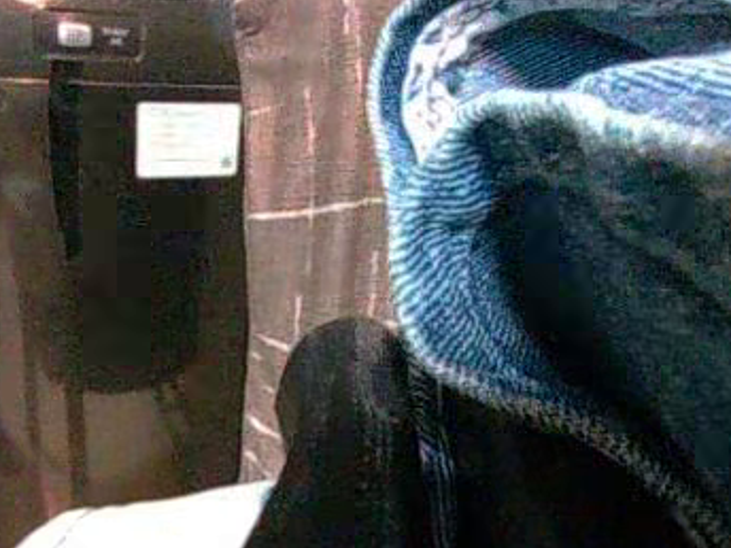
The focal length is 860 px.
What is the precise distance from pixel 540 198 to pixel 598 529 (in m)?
0.024

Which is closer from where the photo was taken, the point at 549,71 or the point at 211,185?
the point at 549,71

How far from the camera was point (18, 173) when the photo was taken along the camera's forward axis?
46.0 centimetres

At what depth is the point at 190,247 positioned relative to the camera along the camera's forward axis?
0.498m

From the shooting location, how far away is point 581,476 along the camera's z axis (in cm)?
6.3

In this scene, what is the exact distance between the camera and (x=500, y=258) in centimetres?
6.7

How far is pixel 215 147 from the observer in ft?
1.592

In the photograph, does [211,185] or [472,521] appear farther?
[211,185]

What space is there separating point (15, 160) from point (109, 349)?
0.394 feet

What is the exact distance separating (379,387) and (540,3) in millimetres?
33

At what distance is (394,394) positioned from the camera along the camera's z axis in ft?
0.233

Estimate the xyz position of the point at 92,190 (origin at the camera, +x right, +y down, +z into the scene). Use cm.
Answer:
(-14.9, -4.6, 47.2)

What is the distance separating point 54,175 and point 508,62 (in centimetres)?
43.5

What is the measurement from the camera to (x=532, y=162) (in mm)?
61

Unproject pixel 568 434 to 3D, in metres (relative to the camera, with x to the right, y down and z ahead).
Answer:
(0.015, 0.012, 0.065)

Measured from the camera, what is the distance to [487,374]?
0.067 m

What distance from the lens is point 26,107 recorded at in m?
0.452

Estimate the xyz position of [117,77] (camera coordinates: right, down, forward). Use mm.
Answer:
(-132, -104, 461)

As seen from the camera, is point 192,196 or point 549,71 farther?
point 192,196
